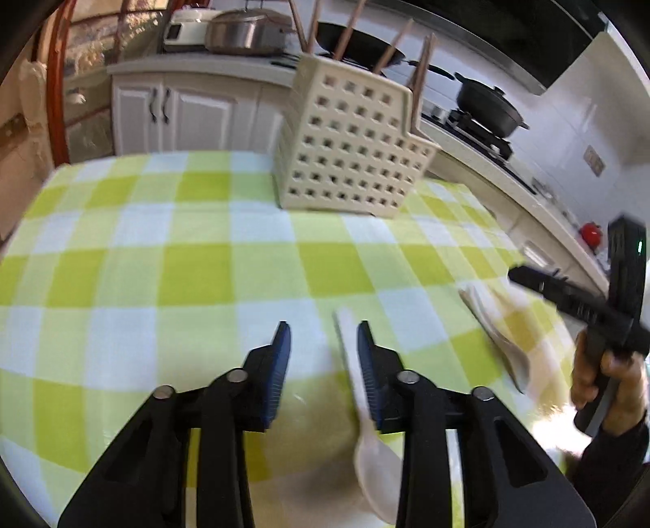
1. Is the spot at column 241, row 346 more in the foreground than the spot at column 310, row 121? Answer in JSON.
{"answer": true}
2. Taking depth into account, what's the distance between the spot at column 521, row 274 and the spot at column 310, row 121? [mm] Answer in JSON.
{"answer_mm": 227}
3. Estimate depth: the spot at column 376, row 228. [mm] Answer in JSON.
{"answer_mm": 266}
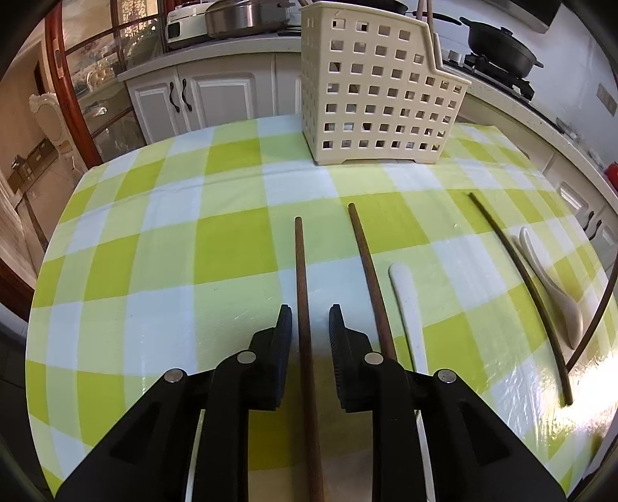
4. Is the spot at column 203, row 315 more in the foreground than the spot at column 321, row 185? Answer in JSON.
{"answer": true}
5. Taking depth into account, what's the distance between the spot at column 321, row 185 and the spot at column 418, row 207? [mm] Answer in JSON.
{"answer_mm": 84}
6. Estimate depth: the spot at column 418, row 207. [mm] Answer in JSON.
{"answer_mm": 184}
